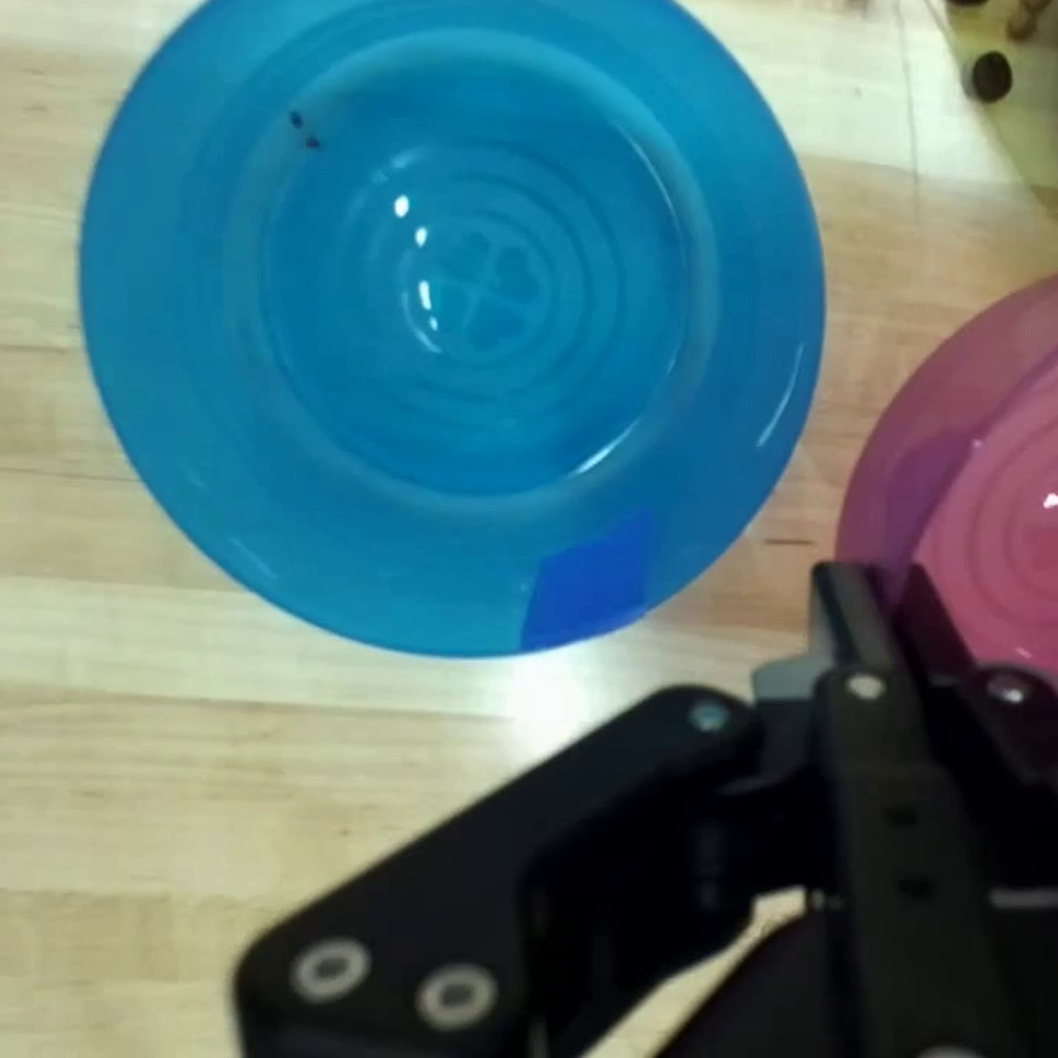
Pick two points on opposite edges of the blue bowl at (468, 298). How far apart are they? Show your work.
Real size ≈ 14.3 cm
Opposite edges: (81, 319), (822, 319)
Apparent size = 822 - 81 = 741 px
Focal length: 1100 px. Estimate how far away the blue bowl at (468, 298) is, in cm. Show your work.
Distance = focal length · real size / apparent size = 1100 · 14.3 / 741 = 21.2 cm
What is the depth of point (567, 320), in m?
0.23
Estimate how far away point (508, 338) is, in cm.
22.5
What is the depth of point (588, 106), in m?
0.21
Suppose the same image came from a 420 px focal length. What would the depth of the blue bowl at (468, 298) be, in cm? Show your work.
Distance = focal length · real size / apparent size = 420 · 14.3 / 741 = 8.1 cm
